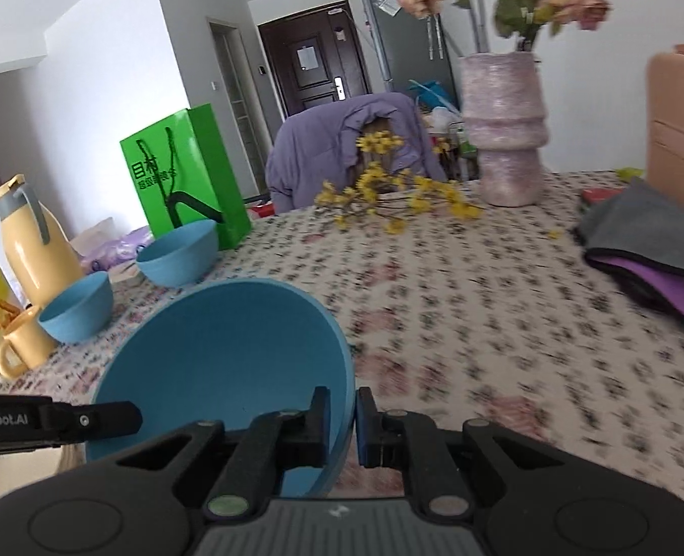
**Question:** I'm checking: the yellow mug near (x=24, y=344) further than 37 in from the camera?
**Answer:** No.

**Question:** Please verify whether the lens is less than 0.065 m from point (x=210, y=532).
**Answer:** Yes.

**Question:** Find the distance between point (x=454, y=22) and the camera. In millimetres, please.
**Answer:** About 2050 mm.

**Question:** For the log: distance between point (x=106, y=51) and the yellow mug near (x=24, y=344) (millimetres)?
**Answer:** roughly 3113 mm

